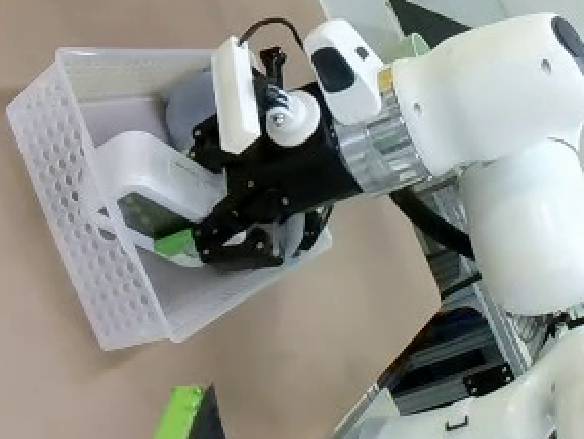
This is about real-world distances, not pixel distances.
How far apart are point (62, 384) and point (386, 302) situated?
21.93 inches

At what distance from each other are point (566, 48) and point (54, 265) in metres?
0.382

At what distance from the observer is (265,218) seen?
0.546 m

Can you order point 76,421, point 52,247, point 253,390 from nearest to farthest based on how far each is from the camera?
1. point 76,421
2. point 52,247
3. point 253,390

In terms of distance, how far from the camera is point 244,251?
0.588m

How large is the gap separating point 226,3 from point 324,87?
437 millimetres

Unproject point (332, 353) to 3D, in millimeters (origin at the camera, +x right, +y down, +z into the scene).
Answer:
(43, 146, 802)

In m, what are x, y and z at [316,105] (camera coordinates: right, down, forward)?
(0.016, -0.077, 0.499)

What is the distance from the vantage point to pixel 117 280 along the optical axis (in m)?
0.497

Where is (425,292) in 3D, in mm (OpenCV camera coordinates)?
(199, 111, 1107)

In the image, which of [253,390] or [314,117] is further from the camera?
[253,390]

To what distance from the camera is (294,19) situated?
1051 millimetres

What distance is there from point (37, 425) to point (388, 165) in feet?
0.960

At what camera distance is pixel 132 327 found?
502mm

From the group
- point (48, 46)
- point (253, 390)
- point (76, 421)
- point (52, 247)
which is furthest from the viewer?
point (253, 390)

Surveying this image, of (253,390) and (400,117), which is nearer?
(400,117)

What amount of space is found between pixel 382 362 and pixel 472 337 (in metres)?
1.230

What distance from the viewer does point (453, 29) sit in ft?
7.533

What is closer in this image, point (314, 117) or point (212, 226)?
point (314, 117)

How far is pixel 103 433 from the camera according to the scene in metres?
0.496

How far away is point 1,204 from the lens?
1.612 ft

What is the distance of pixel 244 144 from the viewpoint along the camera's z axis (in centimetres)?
48.6

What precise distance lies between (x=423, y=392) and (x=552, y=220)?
155.2cm
